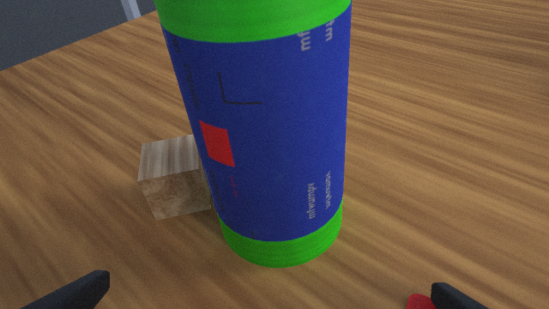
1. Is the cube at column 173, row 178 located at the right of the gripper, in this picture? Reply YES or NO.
NO.
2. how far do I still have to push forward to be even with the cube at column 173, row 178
0.028 meters.
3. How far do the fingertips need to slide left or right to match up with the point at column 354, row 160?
Right 0.037 meters.
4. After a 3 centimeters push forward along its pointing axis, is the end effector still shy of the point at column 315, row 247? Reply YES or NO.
NO.
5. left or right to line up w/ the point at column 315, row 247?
Right.
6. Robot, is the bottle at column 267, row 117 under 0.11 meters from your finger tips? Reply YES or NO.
YES.
